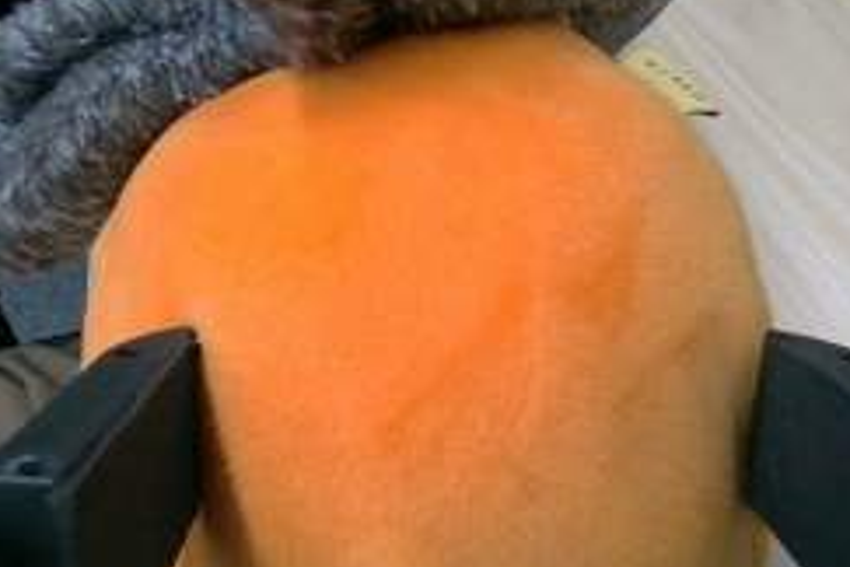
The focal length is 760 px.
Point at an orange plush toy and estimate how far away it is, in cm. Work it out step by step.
Pixel: (431, 225)
Edge pixels: (208, 378), (753, 378)
Size in the image = 753 - 208 = 545 px
Actual size: about 6.7 cm
Distance = focal length * actual size / size in the image = 760 * 6.7 / 545 = 9.3 cm
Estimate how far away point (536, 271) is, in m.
0.086
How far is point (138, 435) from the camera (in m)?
0.073
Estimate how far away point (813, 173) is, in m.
0.225
